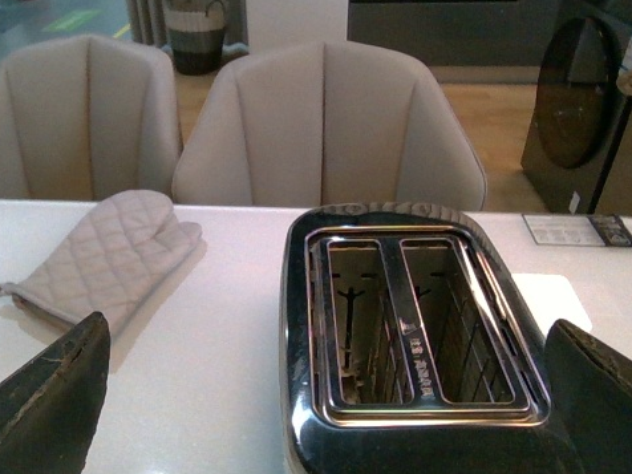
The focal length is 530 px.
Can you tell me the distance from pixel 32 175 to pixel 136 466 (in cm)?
74.0

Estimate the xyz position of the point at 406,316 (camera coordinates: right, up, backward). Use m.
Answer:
(0.055, -0.049, -0.330)

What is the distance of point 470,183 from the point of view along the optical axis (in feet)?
2.769

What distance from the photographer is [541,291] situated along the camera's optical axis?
64.6 centimetres

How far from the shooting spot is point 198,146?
835mm

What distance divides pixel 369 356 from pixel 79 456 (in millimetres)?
375

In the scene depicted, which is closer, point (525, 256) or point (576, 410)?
point (576, 410)

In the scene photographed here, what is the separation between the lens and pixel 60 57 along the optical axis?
0.925m

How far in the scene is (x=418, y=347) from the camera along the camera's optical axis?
30.9 centimetres

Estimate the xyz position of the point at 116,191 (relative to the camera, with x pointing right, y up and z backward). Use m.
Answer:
(-0.380, 0.086, -0.980)

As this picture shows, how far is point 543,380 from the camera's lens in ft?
0.964

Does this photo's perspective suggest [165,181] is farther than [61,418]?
Yes

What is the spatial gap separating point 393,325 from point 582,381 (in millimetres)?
238

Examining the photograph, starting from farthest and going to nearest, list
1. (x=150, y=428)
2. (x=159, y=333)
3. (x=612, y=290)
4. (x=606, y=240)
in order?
1. (x=606, y=240)
2. (x=612, y=290)
3. (x=159, y=333)
4. (x=150, y=428)

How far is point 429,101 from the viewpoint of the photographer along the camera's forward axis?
87.1cm

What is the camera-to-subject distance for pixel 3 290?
22.40 inches

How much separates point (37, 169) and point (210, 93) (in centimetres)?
39.6

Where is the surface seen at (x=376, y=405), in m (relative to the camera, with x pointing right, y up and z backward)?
(0.031, -0.087, -0.278)

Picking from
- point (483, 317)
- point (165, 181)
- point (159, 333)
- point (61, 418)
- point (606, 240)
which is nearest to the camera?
point (61, 418)

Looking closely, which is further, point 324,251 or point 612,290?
point 612,290

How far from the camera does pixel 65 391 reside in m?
0.080

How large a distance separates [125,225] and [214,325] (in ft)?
0.662

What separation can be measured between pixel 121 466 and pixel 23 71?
78.4 centimetres
